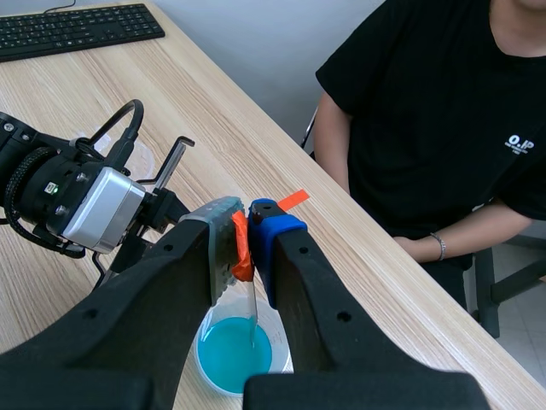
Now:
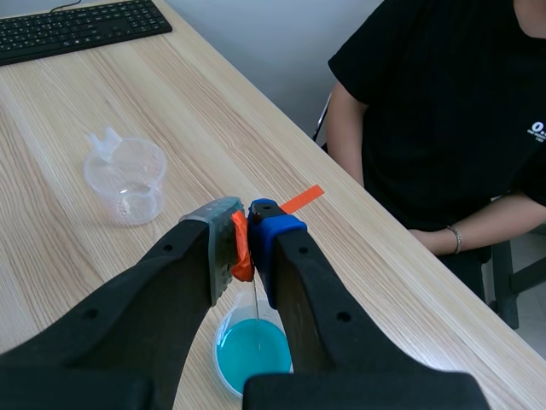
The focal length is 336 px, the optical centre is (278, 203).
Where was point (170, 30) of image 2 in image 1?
[162, 35]
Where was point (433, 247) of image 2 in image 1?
[417, 254]
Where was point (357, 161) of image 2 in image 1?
[342, 169]
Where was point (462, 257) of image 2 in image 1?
[445, 264]
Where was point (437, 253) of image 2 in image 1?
[420, 260]
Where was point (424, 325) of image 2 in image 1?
[403, 327]
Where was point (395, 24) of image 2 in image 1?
[381, 37]
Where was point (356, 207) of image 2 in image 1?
[340, 212]
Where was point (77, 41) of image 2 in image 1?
[69, 42]
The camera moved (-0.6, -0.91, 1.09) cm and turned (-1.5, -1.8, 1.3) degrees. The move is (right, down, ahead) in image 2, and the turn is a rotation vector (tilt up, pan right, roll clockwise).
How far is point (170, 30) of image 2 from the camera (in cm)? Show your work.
Same point in image 1: (162, 35)
Lens distortion: small
With the camera's turn undone = (162, 35) rotated by (1.5, 1.8, -1.3) degrees = (168, 28)
Shift in x = 168 - 170 = -2 px, too small to triangulate
Depth by eye ≈ 71.0 cm
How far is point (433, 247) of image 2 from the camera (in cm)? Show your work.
Same point in image 1: (417, 254)
Lens distortion: small
With the camera's turn undone = (417, 254) rotated by (1.5, 1.8, -1.3) degrees = (430, 242)
Shift in y = 242 - 247 = -5 px, too small to triangulate
Depth by eye ≈ 64.4 cm
